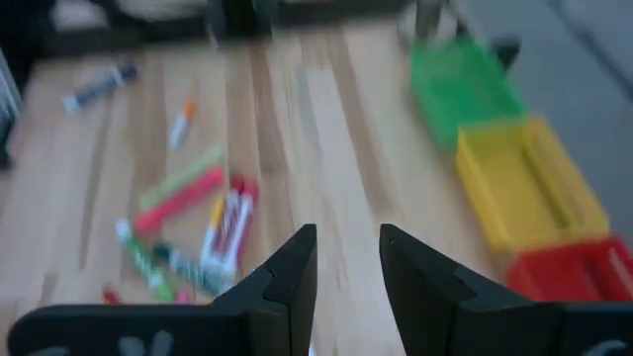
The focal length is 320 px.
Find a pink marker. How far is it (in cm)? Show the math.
Location: (196, 189)
Edges: (135, 230), (223, 173)
Apparent size = sqrt((223 - 135)^2 + (230 - 173)^2) = 105 px
Actual size ≈ 13.0 cm
Depth = focal length * actual size / apparent size = 320 * 13.0 / 105 = 39.6 cm
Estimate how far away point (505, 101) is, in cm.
43.5
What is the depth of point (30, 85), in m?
0.524
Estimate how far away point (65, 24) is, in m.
0.563
